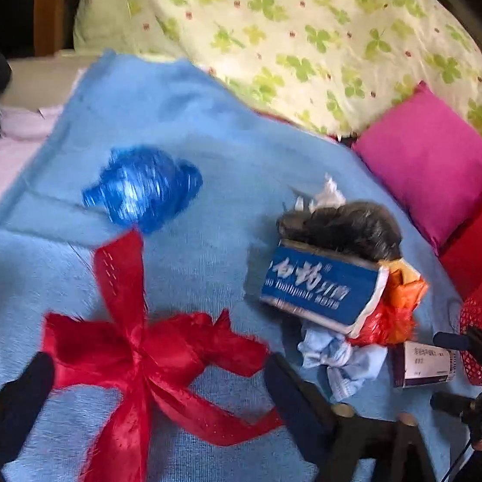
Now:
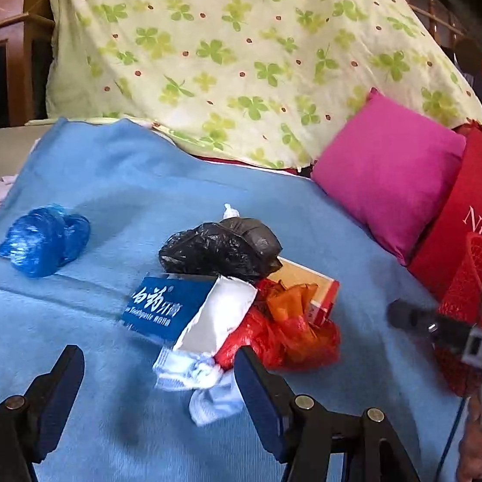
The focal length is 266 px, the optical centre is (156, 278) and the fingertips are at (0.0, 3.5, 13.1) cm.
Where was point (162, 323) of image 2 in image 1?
[328, 305]
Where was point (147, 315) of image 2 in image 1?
[304, 293]
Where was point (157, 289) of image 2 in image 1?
[308, 265]
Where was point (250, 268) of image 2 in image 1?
[382, 254]
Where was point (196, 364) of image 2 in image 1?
[337, 342]
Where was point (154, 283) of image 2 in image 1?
[301, 257]
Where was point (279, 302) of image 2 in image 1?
[404, 292]
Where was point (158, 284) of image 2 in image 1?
[307, 259]
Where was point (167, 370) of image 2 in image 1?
[312, 349]
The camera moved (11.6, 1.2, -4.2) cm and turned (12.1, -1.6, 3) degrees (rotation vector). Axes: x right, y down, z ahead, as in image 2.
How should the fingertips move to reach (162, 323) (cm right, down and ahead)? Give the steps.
In image 1: (328, 305)
Lens distortion: too large to triangulate
Depth by eye ≈ 17.9 cm
Right of the camera = (x − centre x) × depth ÷ focal length = (162 − 156) × 17.9 ÷ 266 = 0.4 cm
Down from the camera = (y − centre y) × depth ÷ focal length = (323 − 278) × 17.9 ÷ 266 = 3.0 cm
From the fingertips = (right, down, depth) − fingertips = (0.4, 3.0, 17.9) − (0.0, 3.5, 13.1) = (0.4, -0.5, 4.8) cm
Between the fingers? no
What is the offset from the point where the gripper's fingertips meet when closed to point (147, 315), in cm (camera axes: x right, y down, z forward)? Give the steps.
In image 1: (304, 293)
Lens distortion: too large to triangulate
Depth by eye ≈ 19.4 cm
Right of the camera = (x − centre x) × depth ÷ focal length = (147 − 156) × 19.4 ÷ 266 = -0.7 cm
Down from the camera = (y − centre y) × depth ÷ focal length = (315 − 278) × 19.4 ÷ 266 = 2.7 cm
From the fingertips = (right, down, depth) − fingertips = (-0.7, 2.7, 19.4) − (0.0, 3.5, 13.1) = (-0.7, -0.8, 6.3) cm
Between the fingers? no
